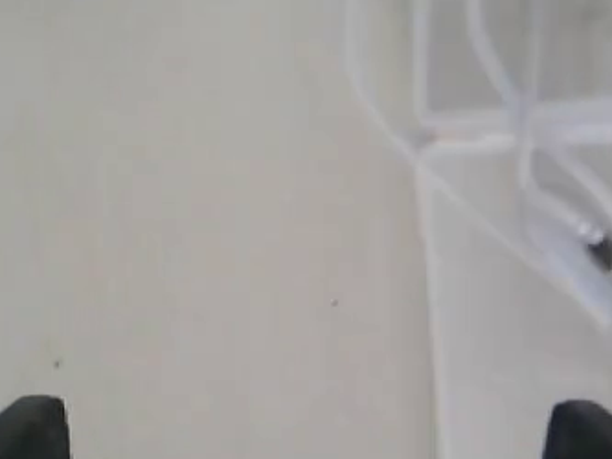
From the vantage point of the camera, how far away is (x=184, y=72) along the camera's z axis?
0.535 feet

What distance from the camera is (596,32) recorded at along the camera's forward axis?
5.81 inches

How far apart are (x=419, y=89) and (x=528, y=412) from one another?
0.060 m

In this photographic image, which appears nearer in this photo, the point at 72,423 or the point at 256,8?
the point at 256,8

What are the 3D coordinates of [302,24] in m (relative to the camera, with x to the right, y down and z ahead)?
(-0.001, -0.036, 0.157)

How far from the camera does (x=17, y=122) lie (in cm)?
17.1

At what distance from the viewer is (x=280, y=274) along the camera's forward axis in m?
0.166

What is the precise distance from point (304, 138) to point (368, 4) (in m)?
0.026

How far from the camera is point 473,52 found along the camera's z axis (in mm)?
152

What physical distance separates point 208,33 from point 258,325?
54 mm

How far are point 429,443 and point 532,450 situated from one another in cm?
1.8

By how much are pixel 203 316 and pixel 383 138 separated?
4.8 centimetres

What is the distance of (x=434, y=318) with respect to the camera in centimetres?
16.2

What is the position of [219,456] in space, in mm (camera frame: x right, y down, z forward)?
(-17, 44, 175)

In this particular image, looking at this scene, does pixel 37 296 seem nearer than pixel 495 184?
No

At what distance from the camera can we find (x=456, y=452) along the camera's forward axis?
16.5 centimetres

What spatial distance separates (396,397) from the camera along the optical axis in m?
0.166

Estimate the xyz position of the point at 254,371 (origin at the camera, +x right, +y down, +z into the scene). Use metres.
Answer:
(-0.010, 0.027, 0.171)

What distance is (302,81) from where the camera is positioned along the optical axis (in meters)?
0.159

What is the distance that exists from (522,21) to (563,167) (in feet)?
0.083
